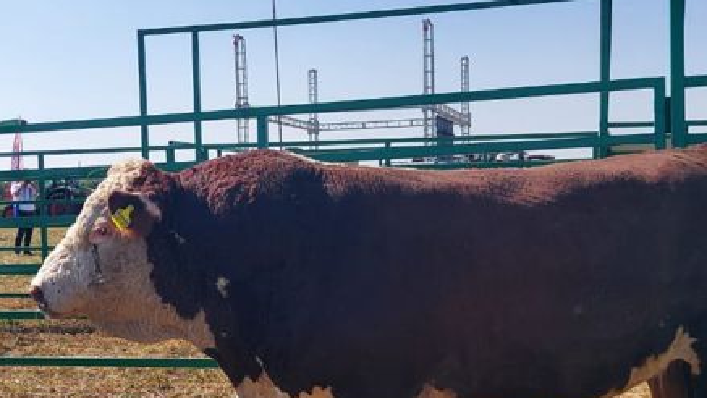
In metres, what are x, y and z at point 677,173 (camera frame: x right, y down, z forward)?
(1.37, -0.10, 3.59)

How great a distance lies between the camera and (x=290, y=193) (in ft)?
10.7

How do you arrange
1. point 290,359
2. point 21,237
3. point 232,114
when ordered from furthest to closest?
1. point 21,237
2. point 232,114
3. point 290,359

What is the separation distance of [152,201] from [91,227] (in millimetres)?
293

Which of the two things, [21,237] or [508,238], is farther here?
[21,237]

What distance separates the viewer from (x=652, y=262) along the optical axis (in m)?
3.42

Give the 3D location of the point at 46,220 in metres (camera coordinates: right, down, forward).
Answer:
(-2.34, 0.16, 6.06)

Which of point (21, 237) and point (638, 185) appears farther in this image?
point (21, 237)

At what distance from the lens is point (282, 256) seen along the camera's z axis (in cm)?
317

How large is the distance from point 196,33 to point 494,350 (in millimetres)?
5875

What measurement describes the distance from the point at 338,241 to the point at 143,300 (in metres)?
0.86

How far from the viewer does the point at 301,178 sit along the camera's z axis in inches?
131

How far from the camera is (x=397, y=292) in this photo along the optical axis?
3.14 m

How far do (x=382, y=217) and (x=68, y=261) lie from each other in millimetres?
1304

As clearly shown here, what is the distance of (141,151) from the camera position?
5.80m

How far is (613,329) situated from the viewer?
3353 mm

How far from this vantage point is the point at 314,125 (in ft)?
35.7

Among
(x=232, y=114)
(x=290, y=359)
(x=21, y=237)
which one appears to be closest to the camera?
(x=290, y=359)

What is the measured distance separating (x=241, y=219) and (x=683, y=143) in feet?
7.55

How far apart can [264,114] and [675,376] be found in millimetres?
2491

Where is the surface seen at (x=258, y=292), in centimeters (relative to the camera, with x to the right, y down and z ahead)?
(-38, 37, 319)

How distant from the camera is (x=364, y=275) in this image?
314 centimetres

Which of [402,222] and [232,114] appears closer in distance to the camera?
[402,222]
